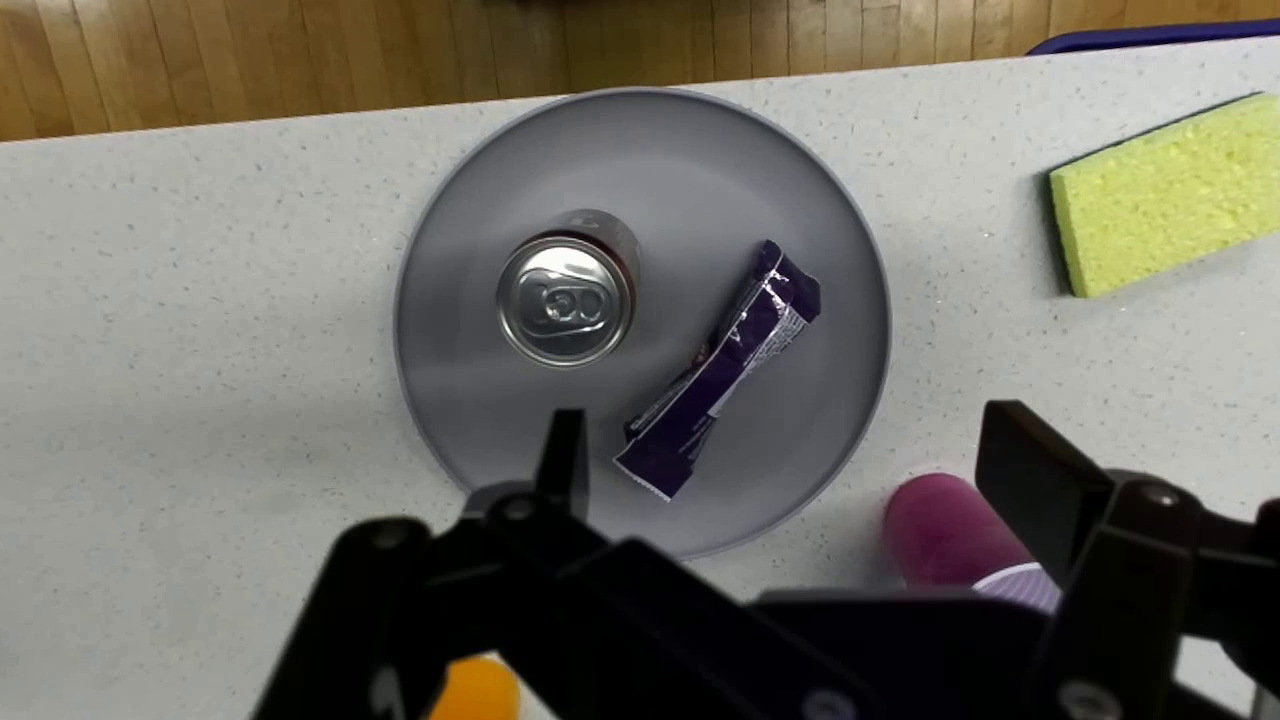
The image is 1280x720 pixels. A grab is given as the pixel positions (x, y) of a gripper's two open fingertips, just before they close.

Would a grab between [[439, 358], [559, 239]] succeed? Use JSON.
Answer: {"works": false, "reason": "finger_hits_object"}

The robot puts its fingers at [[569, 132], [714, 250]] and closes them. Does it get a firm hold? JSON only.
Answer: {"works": false, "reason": "misses"}

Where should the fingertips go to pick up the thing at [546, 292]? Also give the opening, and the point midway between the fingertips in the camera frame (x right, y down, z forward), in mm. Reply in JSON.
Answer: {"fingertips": [[489, 250], [651, 321]], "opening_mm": 77, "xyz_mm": [-33, -28, 318]}

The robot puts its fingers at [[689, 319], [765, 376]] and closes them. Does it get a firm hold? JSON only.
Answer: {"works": true}

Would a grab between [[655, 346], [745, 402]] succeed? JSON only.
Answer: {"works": true}

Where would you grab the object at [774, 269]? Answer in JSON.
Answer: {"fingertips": [[677, 341], [741, 387]]}

